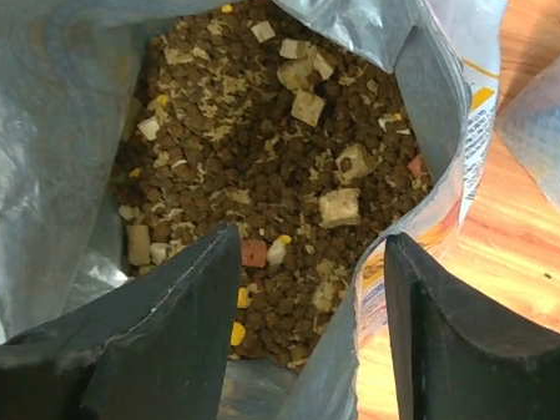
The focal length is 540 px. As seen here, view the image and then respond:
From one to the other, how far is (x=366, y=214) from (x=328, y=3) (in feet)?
0.396

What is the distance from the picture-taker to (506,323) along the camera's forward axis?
78 millimetres

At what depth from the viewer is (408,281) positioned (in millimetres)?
102

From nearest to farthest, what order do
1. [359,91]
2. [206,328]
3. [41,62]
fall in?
[206,328], [41,62], [359,91]

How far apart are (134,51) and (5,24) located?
0.113 meters

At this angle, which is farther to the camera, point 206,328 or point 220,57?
point 220,57

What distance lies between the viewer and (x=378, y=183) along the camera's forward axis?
287 millimetres

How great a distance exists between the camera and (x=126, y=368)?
0.244 ft

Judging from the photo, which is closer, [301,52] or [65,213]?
[65,213]

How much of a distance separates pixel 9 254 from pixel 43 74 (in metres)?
0.071

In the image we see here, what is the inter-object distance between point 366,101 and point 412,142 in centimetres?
3.7

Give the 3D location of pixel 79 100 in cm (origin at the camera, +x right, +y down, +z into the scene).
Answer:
(-8.4, -4.7, 23.3)

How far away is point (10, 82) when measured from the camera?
19.3cm

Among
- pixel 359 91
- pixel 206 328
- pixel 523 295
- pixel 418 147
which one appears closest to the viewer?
pixel 206 328

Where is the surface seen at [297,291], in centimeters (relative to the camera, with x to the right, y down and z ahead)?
(1.0, 4.3, 28.8)

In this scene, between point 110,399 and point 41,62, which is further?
point 41,62

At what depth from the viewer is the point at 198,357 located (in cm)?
11.1

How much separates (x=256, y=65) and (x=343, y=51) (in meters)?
0.052

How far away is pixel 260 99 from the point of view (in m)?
0.319

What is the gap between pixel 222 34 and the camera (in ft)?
1.010

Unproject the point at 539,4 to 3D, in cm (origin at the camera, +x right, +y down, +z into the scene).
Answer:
(19.7, -15.6, 37.8)

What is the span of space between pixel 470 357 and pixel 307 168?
0.248 metres

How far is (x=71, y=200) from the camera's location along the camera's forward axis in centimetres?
22.1
